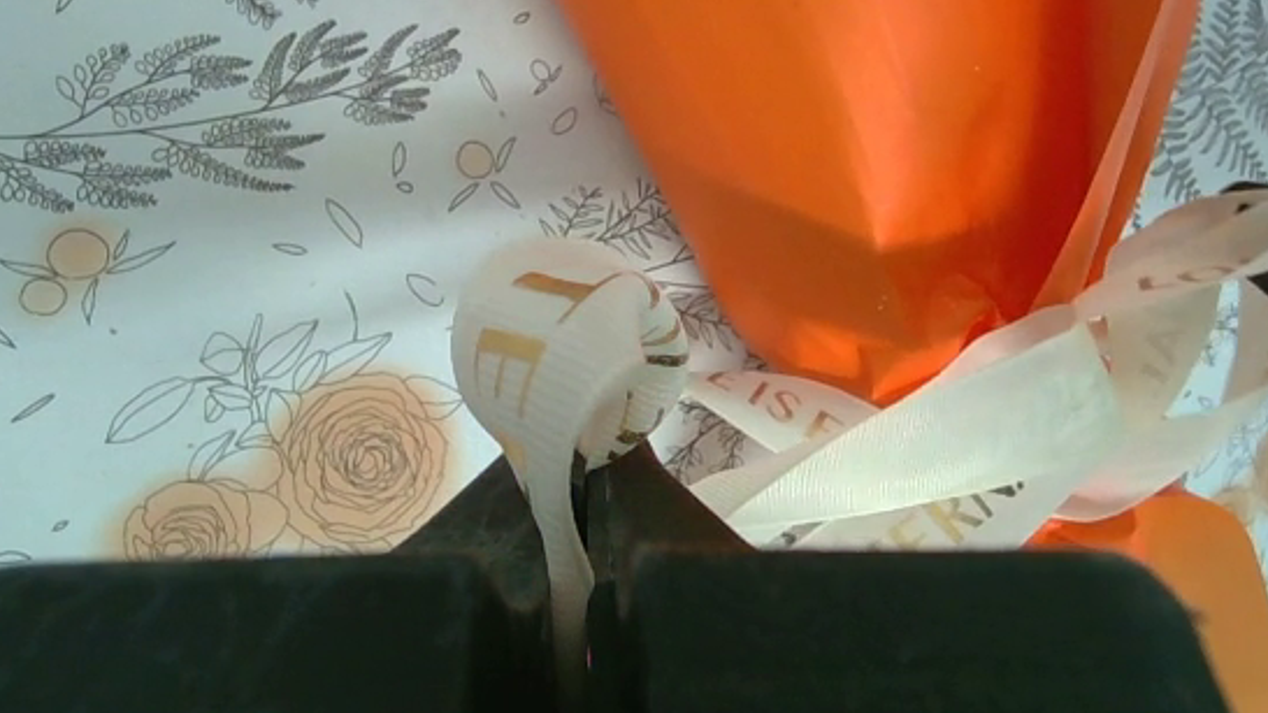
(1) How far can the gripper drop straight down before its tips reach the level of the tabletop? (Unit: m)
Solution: 0.08
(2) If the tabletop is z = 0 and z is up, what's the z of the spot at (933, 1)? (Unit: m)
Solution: 0.08
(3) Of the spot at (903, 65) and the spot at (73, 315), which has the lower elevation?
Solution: spot at (73, 315)
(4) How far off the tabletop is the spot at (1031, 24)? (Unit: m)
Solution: 0.08
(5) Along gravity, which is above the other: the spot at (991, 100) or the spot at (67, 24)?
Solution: spot at (991, 100)
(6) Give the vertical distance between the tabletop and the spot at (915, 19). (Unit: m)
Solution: 0.08
